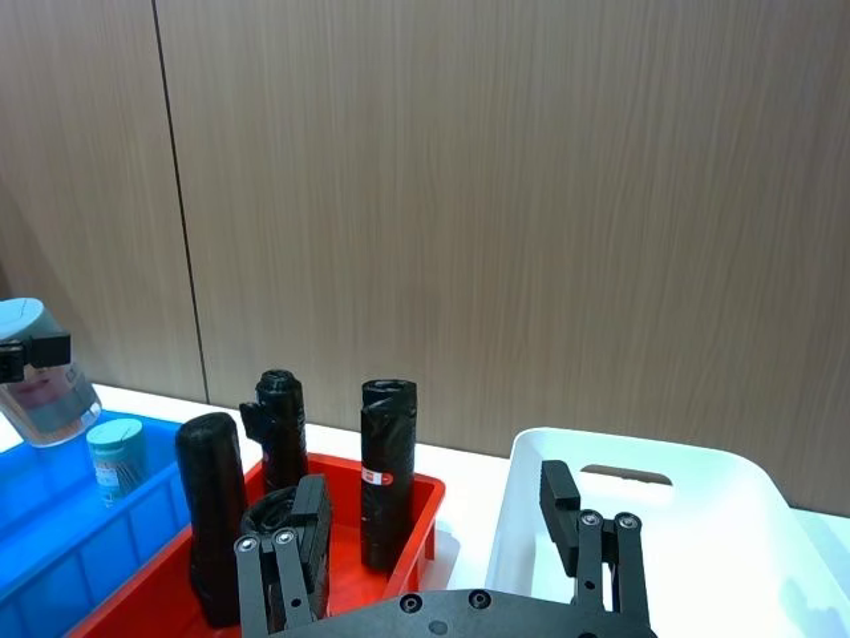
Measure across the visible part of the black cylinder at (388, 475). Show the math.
Physical size ~ 4.2 cm
Opposite edges: (361, 475), (412, 475)
Size in pixels = 412 - 361 = 51 px
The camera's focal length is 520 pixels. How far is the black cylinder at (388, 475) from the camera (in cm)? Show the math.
Depth = focal length * physical size / size in pixels = 520 * 4.2 / 51 = 42.8 cm
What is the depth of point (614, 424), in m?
0.576
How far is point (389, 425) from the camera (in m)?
0.414
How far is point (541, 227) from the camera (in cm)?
52.9
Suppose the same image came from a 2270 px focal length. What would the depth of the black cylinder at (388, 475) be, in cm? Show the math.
Depth = focal length * physical size / size in pixels = 2270 * 4.2 / 51 = 186.9 cm
